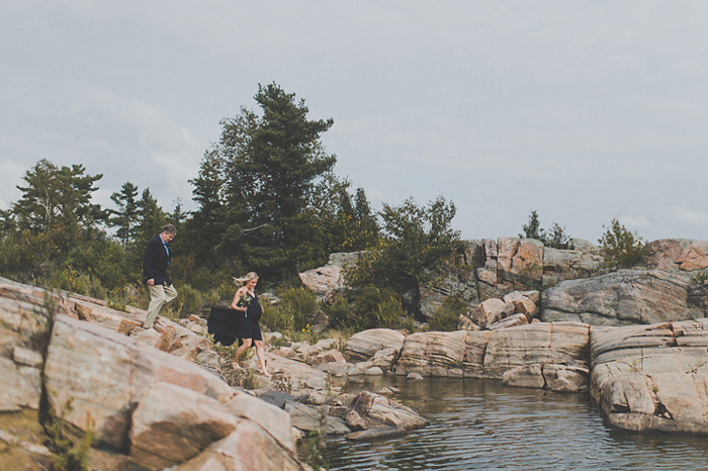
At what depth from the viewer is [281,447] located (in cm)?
420

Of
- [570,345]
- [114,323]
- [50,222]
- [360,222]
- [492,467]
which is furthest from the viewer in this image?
[50,222]

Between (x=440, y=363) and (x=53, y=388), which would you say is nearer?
(x=53, y=388)

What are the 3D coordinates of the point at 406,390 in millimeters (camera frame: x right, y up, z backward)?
(1212, -3611, -12695)

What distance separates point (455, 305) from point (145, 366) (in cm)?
1845

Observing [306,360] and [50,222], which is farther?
[50,222]

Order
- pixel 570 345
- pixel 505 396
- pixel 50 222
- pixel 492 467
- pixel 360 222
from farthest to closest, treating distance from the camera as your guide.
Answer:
1. pixel 50 222
2. pixel 360 222
3. pixel 570 345
4. pixel 505 396
5. pixel 492 467

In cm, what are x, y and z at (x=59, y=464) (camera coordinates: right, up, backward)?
(-200, -156, -371)

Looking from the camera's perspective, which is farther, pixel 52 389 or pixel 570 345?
pixel 570 345

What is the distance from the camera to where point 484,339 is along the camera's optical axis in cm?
1571

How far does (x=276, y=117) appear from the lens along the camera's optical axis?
110 ft

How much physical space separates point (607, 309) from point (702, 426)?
1059 centimetres

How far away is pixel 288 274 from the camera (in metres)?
31.4

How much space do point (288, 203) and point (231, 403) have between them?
94.9 feet

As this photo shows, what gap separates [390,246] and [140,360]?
20691 millimetres

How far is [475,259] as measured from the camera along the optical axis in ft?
78.6

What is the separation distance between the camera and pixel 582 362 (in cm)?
1357

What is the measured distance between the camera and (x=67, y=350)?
13.3 feet

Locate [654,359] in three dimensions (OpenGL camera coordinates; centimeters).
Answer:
(593, -244, -1076)

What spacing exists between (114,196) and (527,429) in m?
68.1

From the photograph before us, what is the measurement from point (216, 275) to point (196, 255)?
634 centimetres

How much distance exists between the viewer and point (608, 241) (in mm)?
22594

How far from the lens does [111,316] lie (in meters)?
10.3
